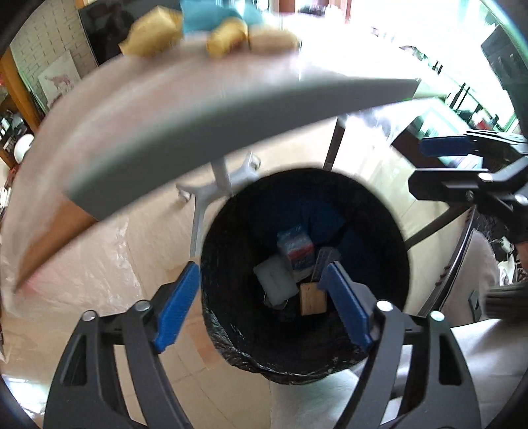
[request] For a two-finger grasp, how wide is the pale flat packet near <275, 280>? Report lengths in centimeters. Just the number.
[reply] 5.2
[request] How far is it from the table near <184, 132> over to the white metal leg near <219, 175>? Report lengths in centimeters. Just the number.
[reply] 62.6
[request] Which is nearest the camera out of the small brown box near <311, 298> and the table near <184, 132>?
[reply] table
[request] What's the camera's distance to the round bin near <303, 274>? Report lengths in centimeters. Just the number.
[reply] 32.5
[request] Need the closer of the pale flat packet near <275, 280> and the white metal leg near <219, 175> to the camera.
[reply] pale flat packet
